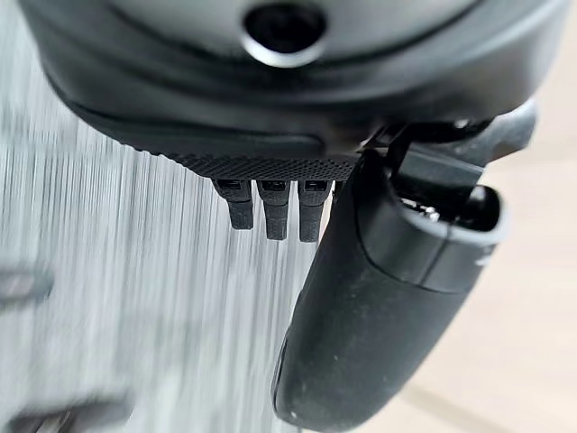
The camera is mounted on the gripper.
depth to the spot at pixel x=319, y=381 (centimeters): 8
depth to the spot at pixel x=298, y=400 (centimeters): 8
depth to the spot at pixel x=237, y=191 (centimeters): 14
